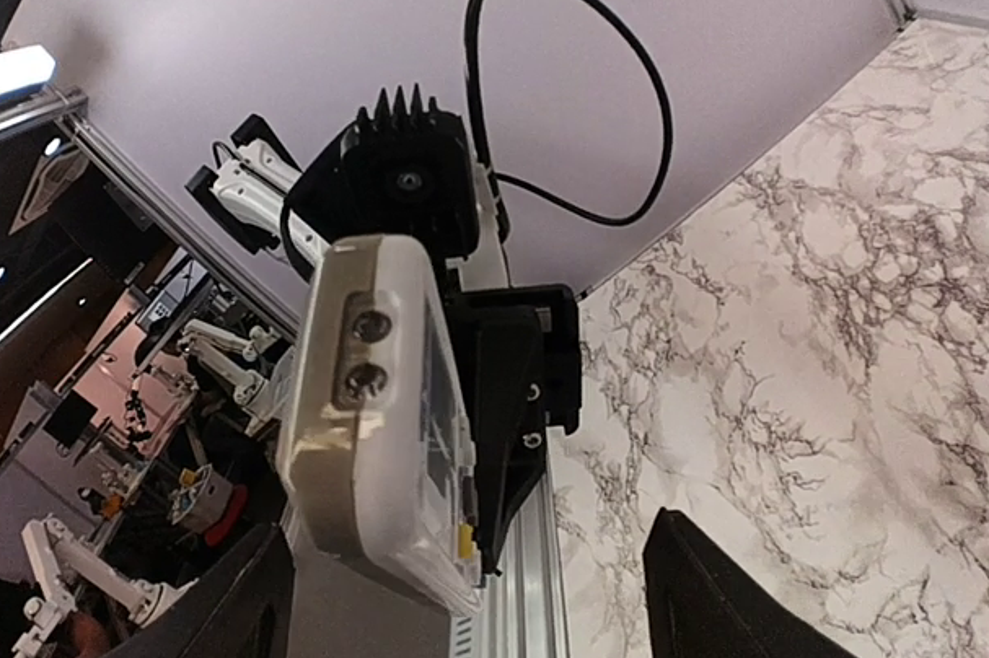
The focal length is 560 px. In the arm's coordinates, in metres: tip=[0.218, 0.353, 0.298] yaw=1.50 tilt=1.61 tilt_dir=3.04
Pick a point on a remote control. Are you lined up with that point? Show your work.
Remote control: pixel (377, 419)
Spot straight below the gripper: (470, 548)
Error right in the picture ≈ 0.019 m (as if seen from straight overhead; perspective puts the point's pixel left of the landing spot)
Error up in the picture ≈ -0.012 m (as if seen from straight overhead; perspective puts the point's pixel above the landing spot)
Picture right, in the arm's axes = (cos(yaw), sin(yaw)) = (cos(1.50), sin(1.50)) = (0.071, 0.997)
Picture up, in the arm's axes = (-sin(yaw), cos(yaw)) = (-0.997, 0.071)
Move = error right × picture right + error up × picture up = 0.019 × (0.071, 0.997) + (-0.012) × (-0.997, 0.071) = (0.013, 0.018) m
New position = tip + move = (0.218, 0.353) + (0.013, 0.018) = (0.231, 0.371) m
Distance to move = √(0.013² + 0.018²) = 0.022 m
Lined up (within 0.02 m)? 0.022 ≥ 0.02, so no
